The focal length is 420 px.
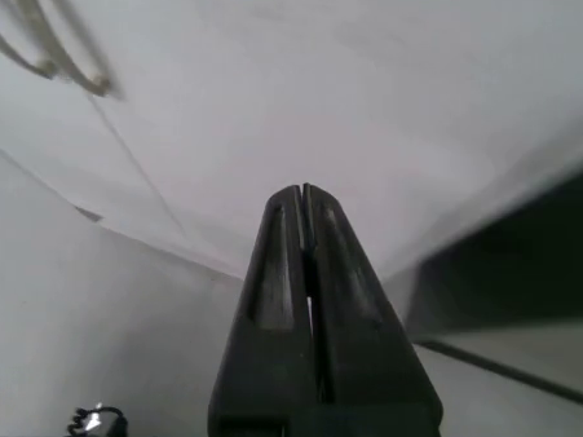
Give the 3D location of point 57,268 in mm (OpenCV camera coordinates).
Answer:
(-524, 111, 912)

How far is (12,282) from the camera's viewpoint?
2.958ft

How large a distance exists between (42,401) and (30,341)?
129 mm

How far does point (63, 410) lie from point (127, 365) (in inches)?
6.29

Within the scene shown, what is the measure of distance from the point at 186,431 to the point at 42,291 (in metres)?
0.439

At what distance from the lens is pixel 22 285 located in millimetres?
902

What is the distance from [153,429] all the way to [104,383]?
0.144 metres

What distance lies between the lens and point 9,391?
2.845 feet

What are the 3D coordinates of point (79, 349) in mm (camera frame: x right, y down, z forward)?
(-462, 285, 888)

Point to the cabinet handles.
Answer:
[47,42]

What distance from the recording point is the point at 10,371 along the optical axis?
876mm

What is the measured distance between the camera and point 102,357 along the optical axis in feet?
2.893

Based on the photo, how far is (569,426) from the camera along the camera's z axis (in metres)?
0.863

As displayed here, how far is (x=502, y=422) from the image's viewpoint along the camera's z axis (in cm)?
85.6

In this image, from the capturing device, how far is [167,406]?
861 mm
